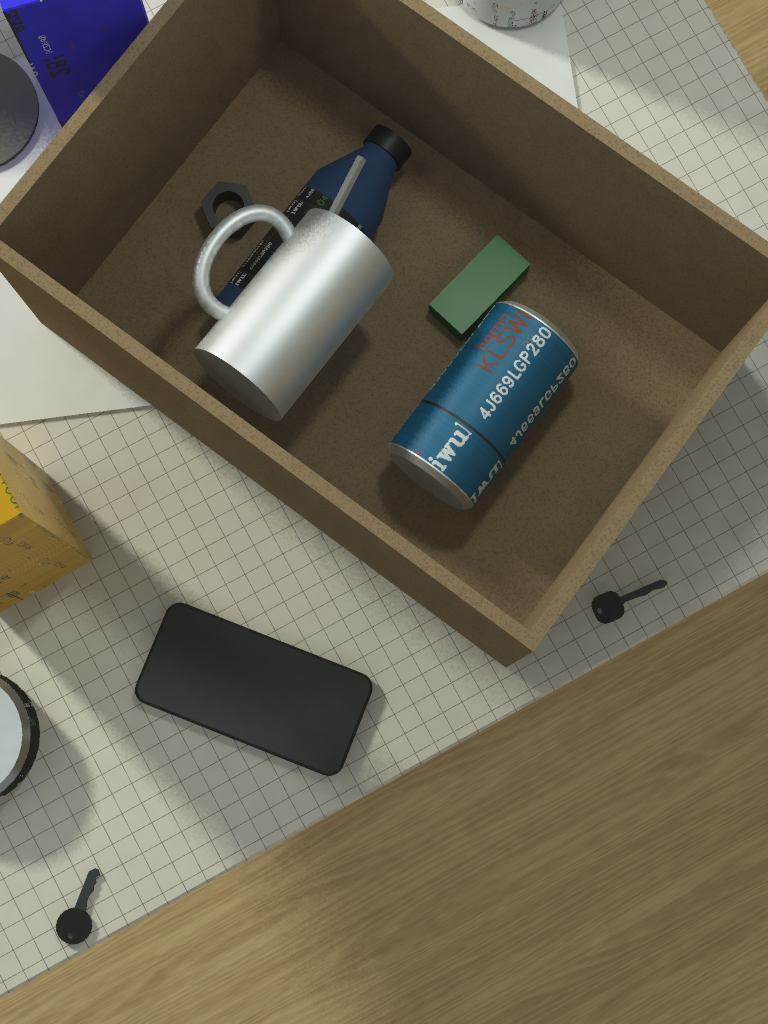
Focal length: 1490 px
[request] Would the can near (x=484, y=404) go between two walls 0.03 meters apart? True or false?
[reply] false
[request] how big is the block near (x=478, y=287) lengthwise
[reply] close to 0.069 meters
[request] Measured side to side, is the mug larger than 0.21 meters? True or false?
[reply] false
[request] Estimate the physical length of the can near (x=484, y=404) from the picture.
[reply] around 0.129 meters
